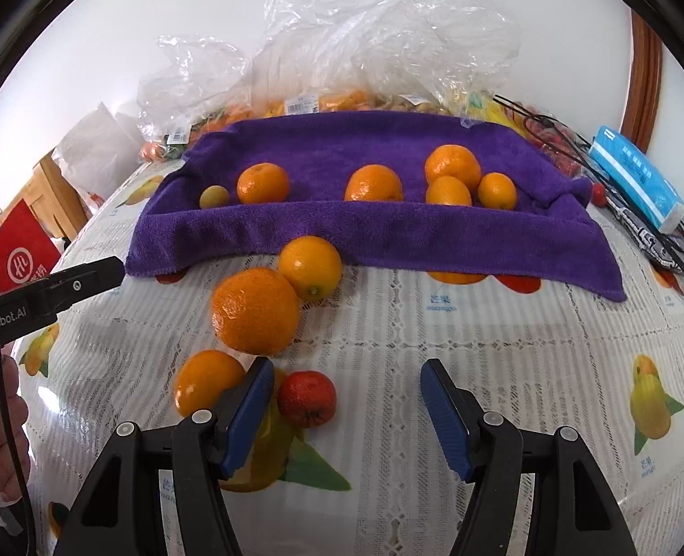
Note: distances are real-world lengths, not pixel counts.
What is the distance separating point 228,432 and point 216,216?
13.2 centimetres

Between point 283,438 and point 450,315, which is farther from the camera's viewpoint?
point 450,315

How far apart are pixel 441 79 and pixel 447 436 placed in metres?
0.342

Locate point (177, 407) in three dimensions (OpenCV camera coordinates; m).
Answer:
(-0.071, 0.055, 0.095)

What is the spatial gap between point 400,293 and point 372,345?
37 millimetres

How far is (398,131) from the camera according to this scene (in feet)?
0.935

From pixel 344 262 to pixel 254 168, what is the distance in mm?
106

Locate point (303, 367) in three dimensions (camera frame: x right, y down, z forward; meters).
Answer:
(-0.018, 0.043, 0.128)

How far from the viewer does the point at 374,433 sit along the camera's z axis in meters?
0.104

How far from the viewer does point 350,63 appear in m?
0.280

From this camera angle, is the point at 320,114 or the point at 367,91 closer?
the point at 320,114

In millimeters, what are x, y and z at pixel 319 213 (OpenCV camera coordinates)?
(-12, -35, 150)

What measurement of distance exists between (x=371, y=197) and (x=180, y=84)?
1.065 feet

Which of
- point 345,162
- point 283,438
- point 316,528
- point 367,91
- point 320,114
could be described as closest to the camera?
point 316,528

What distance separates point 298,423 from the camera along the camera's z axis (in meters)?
0.101

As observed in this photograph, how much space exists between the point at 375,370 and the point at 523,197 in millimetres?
199

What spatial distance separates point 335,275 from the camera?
14.3cm

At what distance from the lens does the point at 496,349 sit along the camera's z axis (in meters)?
0.124

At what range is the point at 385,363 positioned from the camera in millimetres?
126

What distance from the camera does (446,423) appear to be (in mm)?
78

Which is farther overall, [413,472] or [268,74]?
[268,74]

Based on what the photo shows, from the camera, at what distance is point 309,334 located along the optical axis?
14.0 cm

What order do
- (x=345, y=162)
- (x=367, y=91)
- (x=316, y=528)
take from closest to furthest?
(x=316, y=528) < (x=345, y=162) < (x=367, y=91)
